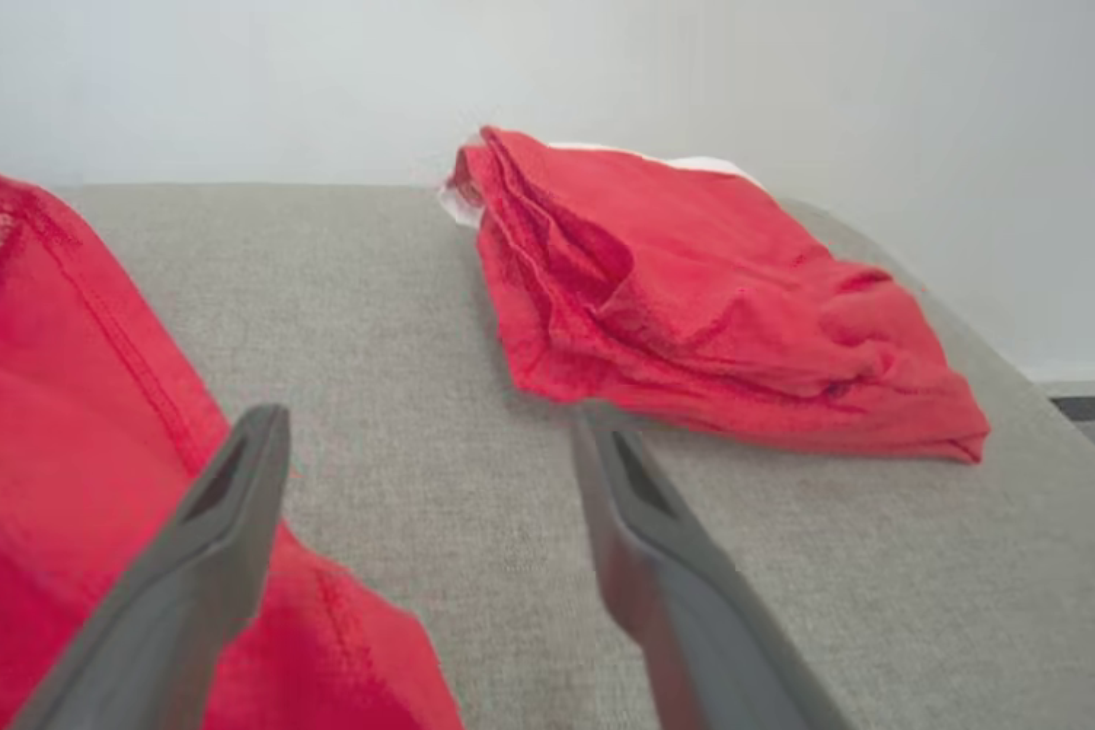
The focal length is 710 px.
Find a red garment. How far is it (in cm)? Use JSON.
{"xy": [679, 308], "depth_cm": 19.7}
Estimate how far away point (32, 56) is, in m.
0.456
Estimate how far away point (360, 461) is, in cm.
21.2
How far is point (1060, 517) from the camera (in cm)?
22.8
